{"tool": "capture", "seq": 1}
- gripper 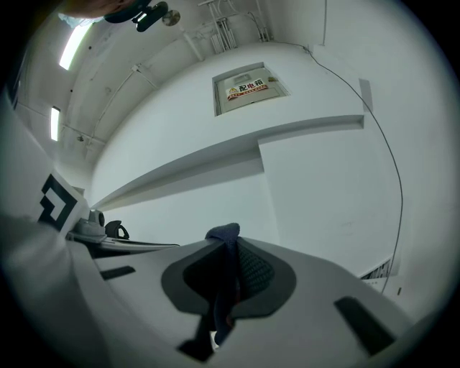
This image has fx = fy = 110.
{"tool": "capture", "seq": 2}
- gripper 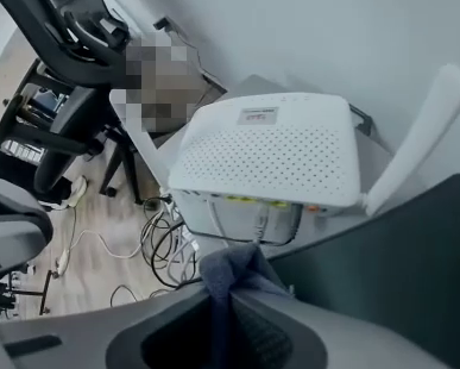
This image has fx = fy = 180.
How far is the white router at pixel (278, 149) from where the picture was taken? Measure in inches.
6.0

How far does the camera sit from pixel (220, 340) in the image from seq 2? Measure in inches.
3.5

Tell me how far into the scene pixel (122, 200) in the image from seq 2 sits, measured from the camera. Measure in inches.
35.5

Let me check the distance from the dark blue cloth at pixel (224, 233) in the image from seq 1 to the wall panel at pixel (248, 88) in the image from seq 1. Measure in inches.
35.0

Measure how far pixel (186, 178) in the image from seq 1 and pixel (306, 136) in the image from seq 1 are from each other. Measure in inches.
30.8

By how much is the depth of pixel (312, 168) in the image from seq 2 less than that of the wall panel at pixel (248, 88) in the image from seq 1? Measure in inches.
18.7

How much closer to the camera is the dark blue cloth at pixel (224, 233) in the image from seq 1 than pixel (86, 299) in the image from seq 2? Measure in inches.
24.8

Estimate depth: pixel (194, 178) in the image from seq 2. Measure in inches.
6.9

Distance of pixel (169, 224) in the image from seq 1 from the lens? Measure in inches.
28.7

